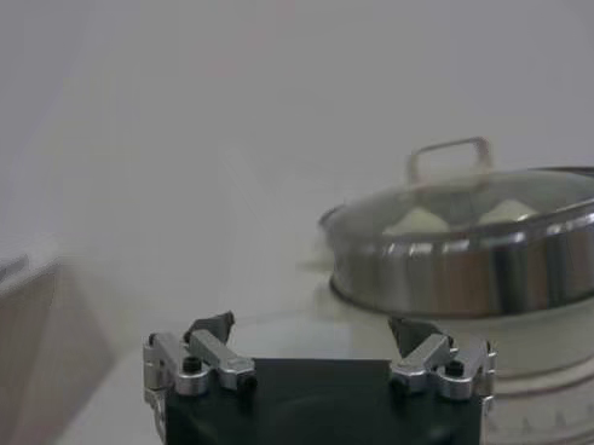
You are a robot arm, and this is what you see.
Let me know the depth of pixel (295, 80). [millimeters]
Looking through the camera, pixel (295, 80) is about 696 millimeters away.
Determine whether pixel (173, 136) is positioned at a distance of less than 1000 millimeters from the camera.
yes
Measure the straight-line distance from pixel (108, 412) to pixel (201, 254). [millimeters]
Going straight from pixel (108, 412) to pixel (201, 254) covers 343 millimeters.
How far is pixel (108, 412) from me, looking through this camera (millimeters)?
The camera is separated from pixel (108, 412) by 440 millimeters.
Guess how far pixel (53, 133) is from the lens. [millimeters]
Looking through the camera, pixel (53, 133) is about 714 millimeters away.
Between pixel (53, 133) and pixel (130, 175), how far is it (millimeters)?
Pixel (53, 133) lies at a distance from pixel (130, 175) of about 154 millimeters.
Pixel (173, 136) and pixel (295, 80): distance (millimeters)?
The actual distance between pixel (173, 136) and pixel (295, 80) is close to 237 millimeters.
